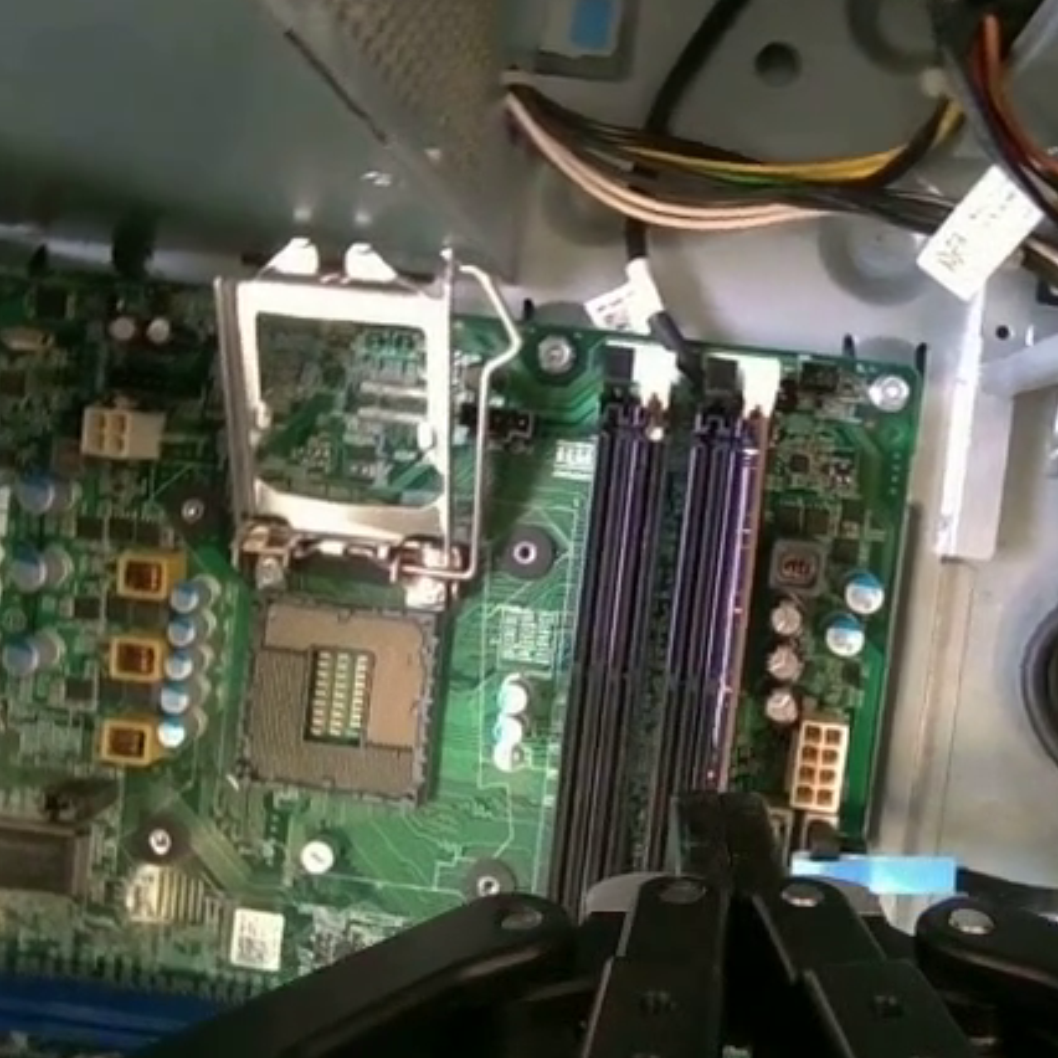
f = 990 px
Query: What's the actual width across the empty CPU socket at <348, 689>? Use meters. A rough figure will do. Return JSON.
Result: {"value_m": 0.04}
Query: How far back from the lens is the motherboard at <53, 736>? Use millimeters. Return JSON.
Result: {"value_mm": 221}
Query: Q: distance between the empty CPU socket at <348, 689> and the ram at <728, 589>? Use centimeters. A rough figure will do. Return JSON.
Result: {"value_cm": 9}
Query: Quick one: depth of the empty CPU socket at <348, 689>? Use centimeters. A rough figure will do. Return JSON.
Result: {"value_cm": 22}
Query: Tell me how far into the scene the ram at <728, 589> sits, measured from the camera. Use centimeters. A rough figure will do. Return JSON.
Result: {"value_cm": 20}
